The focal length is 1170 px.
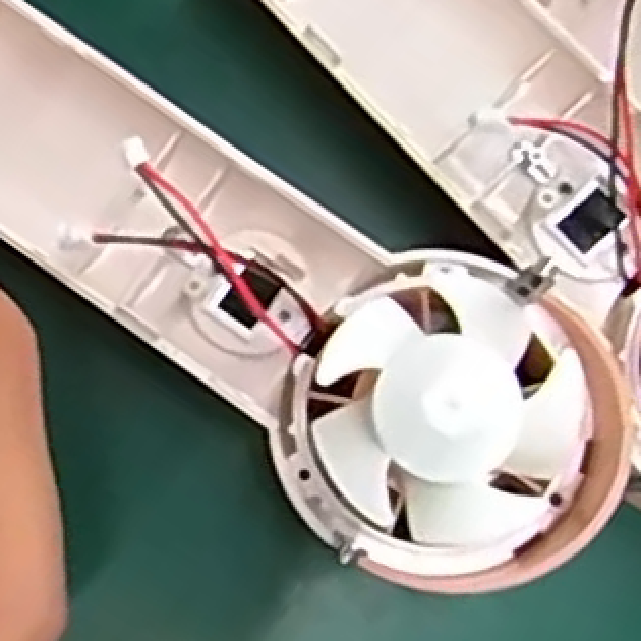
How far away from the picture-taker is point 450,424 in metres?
0.21

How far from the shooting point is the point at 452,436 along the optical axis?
211mm

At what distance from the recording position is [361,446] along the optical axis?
0.705 ft

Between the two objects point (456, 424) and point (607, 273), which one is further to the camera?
point (607, 273)

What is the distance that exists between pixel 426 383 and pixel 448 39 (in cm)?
8.8

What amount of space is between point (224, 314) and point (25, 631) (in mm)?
75

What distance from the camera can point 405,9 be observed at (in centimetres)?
26.2

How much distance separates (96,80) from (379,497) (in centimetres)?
10.5

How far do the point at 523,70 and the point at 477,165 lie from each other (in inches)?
0.89

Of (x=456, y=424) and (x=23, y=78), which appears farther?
(x=23, y=78)

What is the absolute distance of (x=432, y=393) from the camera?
0.21 m

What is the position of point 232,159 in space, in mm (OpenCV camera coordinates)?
(-18, -33, 238)

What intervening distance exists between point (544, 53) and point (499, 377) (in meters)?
0.08

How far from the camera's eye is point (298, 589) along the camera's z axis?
253 millimetres

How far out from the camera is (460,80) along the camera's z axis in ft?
0.86

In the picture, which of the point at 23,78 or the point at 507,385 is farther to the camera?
the point at 23,78

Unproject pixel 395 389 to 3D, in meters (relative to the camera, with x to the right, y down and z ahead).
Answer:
(0.014, 0.012, 0.214)

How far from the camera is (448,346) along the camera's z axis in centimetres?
21.5

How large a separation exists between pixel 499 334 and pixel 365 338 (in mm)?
25

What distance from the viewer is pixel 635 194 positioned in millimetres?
239

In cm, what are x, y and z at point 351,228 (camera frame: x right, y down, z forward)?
(0.6, -1.8, 23.5)
